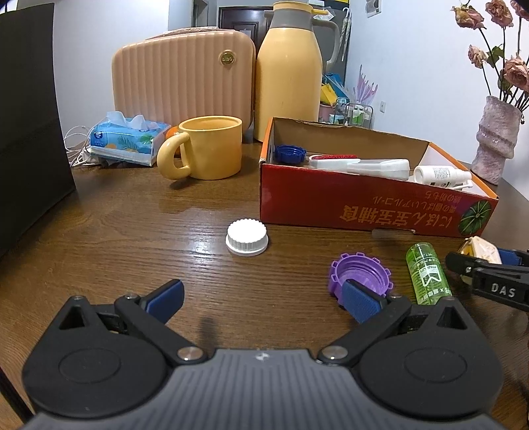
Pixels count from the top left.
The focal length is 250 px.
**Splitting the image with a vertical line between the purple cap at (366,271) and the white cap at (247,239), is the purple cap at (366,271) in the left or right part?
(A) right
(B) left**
A

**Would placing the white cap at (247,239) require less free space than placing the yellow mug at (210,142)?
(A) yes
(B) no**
A

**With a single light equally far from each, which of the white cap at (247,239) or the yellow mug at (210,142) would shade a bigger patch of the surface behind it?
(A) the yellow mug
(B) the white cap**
A

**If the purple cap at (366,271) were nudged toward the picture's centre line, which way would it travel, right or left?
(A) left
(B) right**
A

